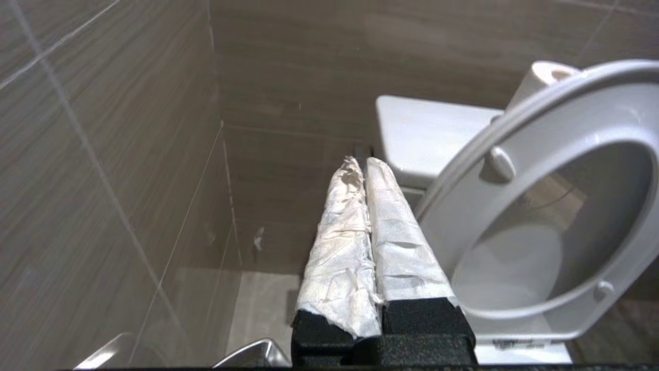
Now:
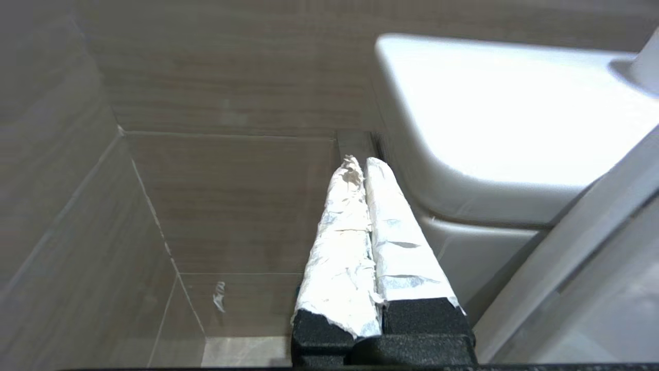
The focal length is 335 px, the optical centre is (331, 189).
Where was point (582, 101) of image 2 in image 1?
[450, 142]
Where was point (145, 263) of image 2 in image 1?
[221, 207]
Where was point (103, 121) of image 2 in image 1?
[215, 120]
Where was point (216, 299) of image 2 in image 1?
[256, 240]
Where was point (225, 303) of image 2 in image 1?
[262, 244]
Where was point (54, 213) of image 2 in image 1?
[200, 170]
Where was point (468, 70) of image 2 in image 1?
[409, 123]
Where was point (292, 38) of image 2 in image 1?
[329, 81]
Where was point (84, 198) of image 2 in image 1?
[207, 163]
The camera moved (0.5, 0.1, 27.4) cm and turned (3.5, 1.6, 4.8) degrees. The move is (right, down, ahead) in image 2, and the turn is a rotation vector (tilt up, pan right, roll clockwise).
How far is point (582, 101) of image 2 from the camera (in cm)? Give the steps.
In image 1: (450, 142)
Lens distortion: small
Corrected for the turn = (450, 142) rotated by (-3.5, -1.6, -4.8) degrees = (435, 154)
Shift in x = 435 − 582 = -147 px
Pixels from centre = 435 − 331 = 104 px
Depth = (focal length × move right − pixels from centre × move ahead) ÷ shift = (335 × 0.5 − 104 × 27.4) ÷ (-147) = (167.5 − 2849.6) ÷ (-147) = -2682.1 ÷ (-147) = 18.2 cm
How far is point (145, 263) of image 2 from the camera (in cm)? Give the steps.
In image 1: (221, 207)
Lens distortion: small
Corrected for the turn = (221, 207) rotated by (-3.5, -1.6, -4.8) degrees = (213, 238)
Shift in x = 213 − 145 = 68 px
Pixels from centre = 213 − 331 = -118 px
Depth = (focal length × move right − pixels from centre × move ahead) ÷ shift = (335 × 0.5 − (-118) × 27.4) ÷ 68 = (167.5 − (-3233.2)) ÷ 68 = 3400.7 ÷ 68 = 50.0 cm
